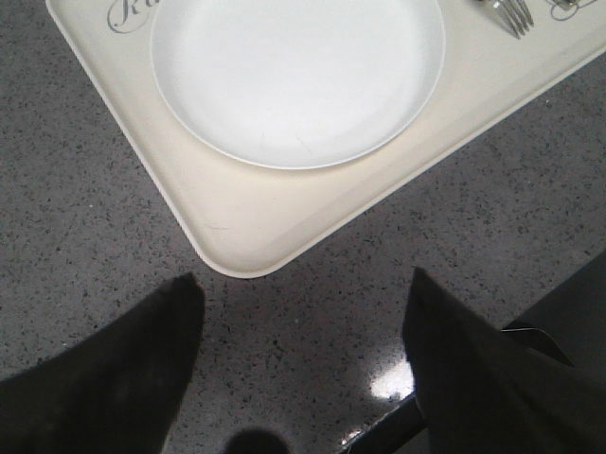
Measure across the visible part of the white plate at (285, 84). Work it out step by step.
Physical size: about 17.4 cm
Edges: (157, 84), (435, 84)
Apparent size = 435 - 157 = 278 px
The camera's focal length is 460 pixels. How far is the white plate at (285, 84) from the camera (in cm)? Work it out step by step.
Distance = focal length * physical size / apparent size = 460 * 17.4 / 278 = 28.8 cm
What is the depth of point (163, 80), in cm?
29.6
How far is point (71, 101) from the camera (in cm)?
31.1
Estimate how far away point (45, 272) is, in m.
0.272
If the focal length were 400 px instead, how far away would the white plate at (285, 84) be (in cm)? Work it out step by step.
Distance = focal length * physical size / apparent size = 400 * 17.4 / 278 = 25.0 cm
